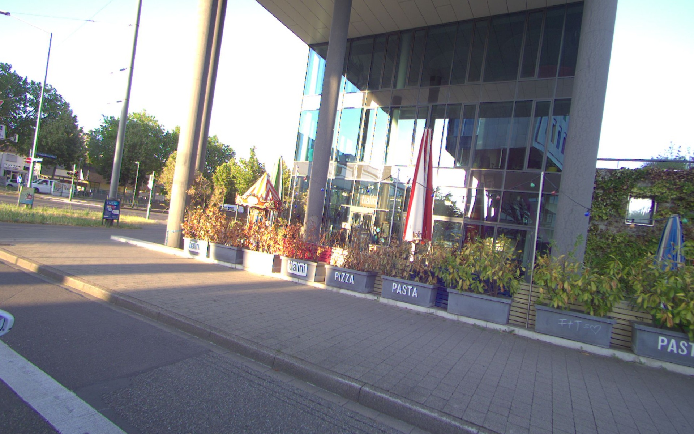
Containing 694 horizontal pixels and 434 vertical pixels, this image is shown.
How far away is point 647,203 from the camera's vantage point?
52.8 feet

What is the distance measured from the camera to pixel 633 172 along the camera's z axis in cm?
1612

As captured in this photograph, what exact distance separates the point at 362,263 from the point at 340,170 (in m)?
11.3

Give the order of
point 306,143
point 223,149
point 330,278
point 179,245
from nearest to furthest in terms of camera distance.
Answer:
point 330,278 < point 179,245 < point 306,143 < point 223,149

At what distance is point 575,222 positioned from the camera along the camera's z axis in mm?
7258

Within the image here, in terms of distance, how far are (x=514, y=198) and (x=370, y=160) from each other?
21.9ft

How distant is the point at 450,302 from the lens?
246 inches

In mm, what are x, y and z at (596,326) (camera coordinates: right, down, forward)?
(3607, 1395, 5197)

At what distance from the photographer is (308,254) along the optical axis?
841cm

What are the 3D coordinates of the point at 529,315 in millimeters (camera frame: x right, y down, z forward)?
(3063, 1454, 6048)

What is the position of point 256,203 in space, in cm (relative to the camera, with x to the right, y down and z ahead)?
(-294, -72, 1134)

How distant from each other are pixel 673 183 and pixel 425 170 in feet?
41.4

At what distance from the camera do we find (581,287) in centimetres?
545

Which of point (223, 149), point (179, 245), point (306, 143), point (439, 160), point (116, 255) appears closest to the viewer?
point (116, 255)

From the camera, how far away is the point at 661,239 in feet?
50.4

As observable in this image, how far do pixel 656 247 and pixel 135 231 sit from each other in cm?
2334

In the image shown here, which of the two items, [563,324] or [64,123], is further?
[64,123]

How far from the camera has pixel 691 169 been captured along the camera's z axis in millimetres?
15115

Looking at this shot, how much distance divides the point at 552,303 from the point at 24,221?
1797 cm

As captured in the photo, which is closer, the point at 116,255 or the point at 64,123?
the point at 116,255

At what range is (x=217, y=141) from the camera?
76.0 metres

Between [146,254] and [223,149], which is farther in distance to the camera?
[223,149]

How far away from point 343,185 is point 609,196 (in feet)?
42.3
